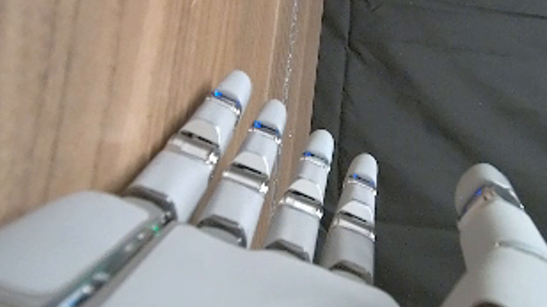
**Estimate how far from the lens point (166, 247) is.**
72 millimetres

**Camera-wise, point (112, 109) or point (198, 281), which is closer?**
Point (198, 281)

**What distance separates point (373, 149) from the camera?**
630 millimetres

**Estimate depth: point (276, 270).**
73 millimetres

